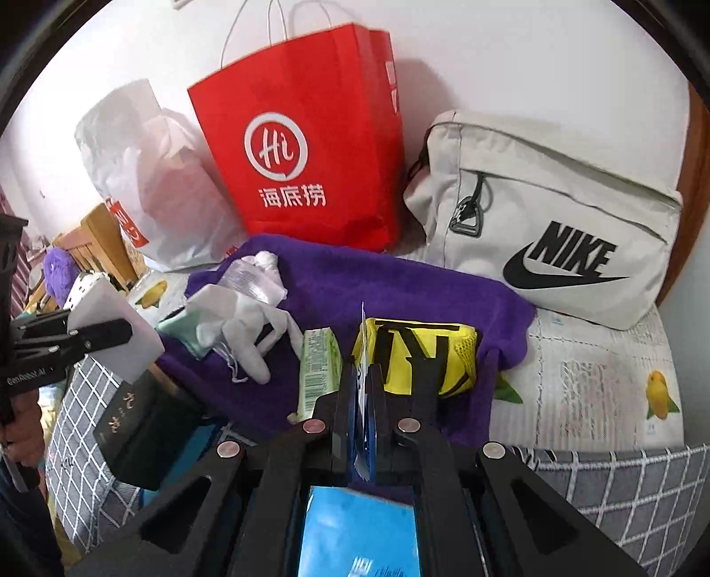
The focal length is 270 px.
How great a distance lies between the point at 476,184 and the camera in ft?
0.742

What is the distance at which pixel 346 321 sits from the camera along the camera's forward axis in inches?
10.69

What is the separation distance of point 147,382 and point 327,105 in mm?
308

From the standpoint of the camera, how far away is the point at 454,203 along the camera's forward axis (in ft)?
0.817

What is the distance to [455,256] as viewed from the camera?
261 millimetres

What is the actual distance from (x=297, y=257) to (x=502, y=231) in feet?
0.765

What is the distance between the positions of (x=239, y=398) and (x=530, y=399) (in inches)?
10.37

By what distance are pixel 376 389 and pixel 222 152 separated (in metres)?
0.339

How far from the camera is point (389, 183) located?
10.93 inches

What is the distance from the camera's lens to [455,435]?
0.584ft

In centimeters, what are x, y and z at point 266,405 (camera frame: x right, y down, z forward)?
(-8.4, 9.2, 22.1)

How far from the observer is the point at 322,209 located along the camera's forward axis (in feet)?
0.996

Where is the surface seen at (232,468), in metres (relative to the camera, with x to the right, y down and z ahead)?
(-0.034, 0.044, 0.057)

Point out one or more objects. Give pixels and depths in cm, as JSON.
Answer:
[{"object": "purple towel", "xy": [399, 284], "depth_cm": 28.3}]

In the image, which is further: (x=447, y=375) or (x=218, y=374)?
(x=218, y=374)

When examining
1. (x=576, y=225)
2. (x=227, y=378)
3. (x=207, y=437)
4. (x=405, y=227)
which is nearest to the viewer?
(x=576, y=225)

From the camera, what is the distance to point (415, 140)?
32.1 centimetres

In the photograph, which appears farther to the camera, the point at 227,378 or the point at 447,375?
the point at 227,378
